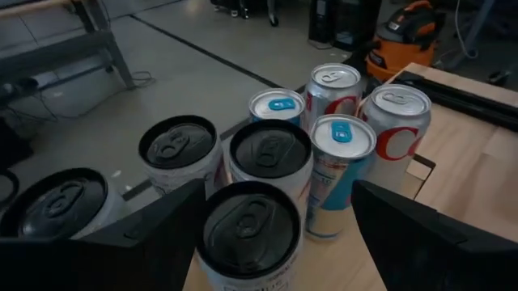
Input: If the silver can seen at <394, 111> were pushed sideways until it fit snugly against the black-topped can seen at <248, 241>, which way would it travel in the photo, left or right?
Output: left
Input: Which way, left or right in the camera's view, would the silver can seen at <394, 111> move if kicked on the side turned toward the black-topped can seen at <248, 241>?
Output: right
